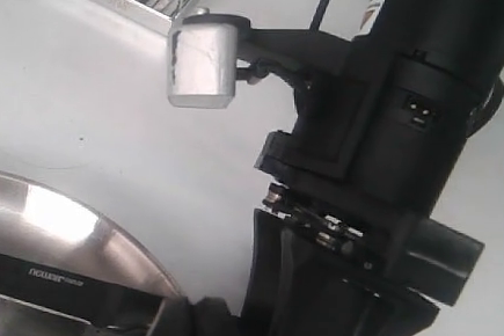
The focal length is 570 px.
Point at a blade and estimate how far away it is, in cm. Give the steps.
Location: (103, 305)
Opposite edges: (1, 296), (12, 256)
Apparent span = sqrt((12 - 1)^2 + (296 - 256)^2) = 41 px
Physical span ≈ 1.9 cm
Distance from the camera = focal length * physical span / apparent span = 570 * 1.9 / 41 = 26.4 cm
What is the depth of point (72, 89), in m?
0.352
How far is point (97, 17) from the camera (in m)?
0.405
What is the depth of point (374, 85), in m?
0.183
